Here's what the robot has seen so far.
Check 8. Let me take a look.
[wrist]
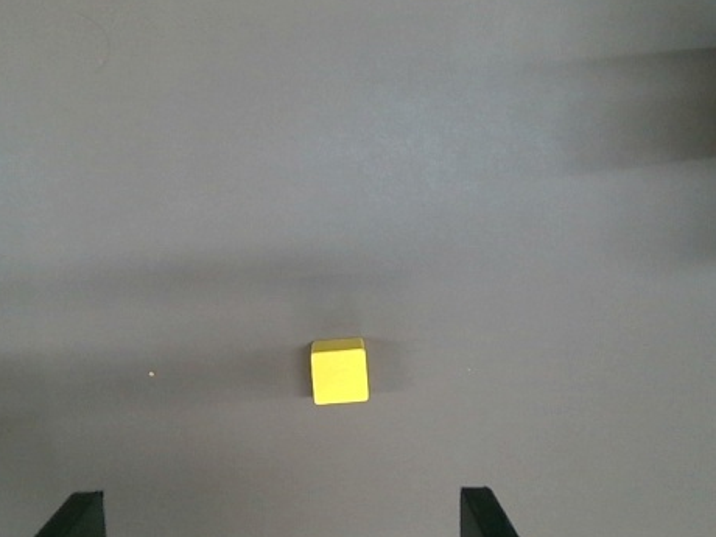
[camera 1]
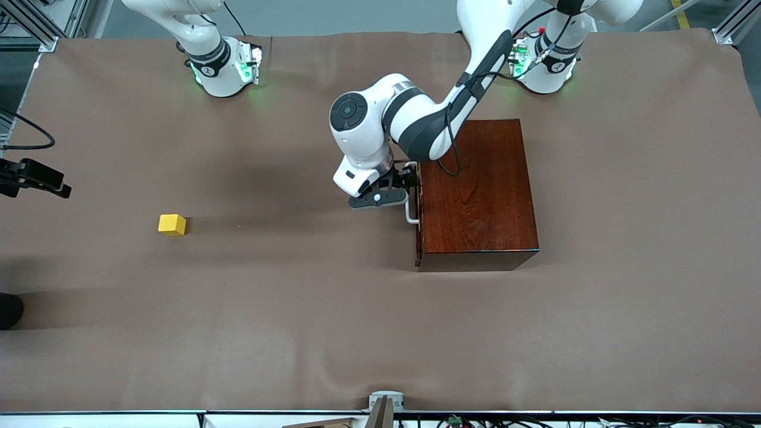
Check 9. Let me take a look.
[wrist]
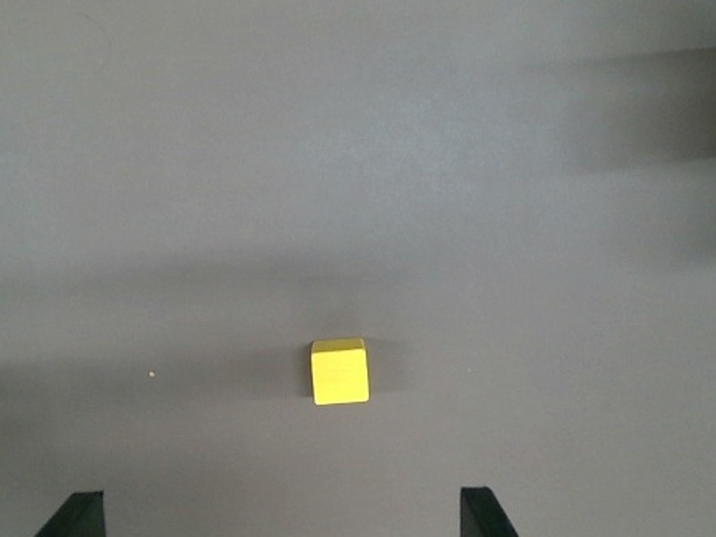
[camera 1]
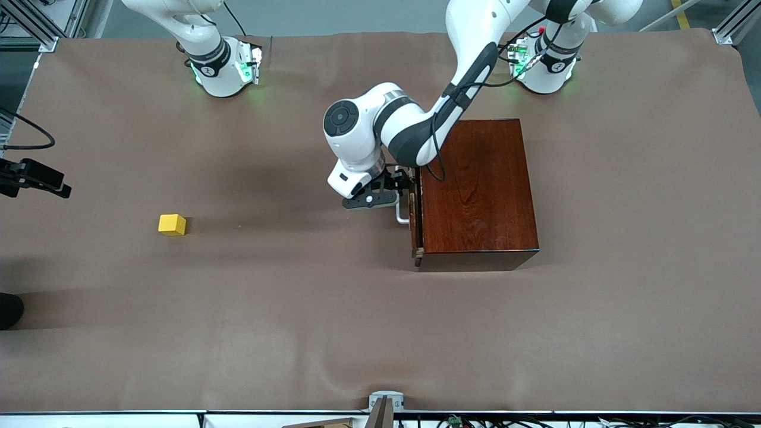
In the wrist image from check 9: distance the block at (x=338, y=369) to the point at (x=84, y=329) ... 25.4 centimeters.
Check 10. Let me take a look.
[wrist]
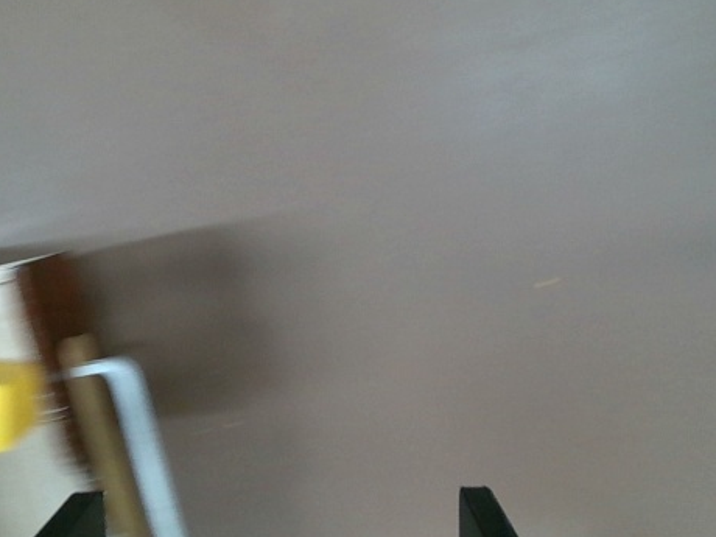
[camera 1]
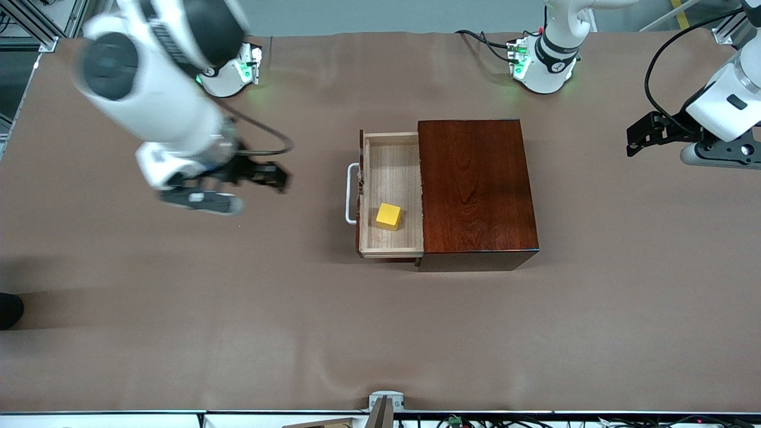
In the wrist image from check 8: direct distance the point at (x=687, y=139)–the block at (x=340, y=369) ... 38.5 centimeters.
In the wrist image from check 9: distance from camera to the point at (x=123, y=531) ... 59.9 centimeters.
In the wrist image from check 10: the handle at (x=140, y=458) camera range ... 41.5 centimeters.
